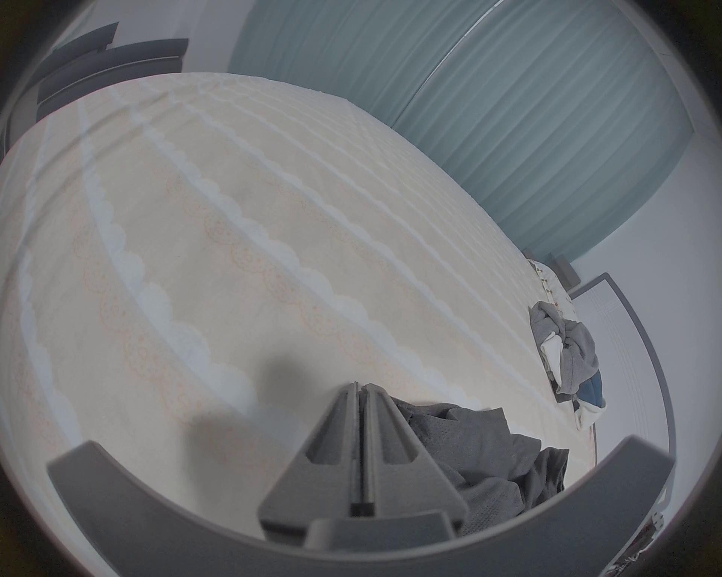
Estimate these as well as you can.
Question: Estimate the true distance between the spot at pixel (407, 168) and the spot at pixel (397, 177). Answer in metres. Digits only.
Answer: 0.144

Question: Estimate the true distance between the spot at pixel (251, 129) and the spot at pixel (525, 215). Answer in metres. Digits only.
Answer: 1.595

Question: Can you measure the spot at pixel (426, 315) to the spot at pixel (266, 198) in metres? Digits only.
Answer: 0.168

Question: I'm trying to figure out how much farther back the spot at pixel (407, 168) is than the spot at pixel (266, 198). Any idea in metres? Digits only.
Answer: 0.295

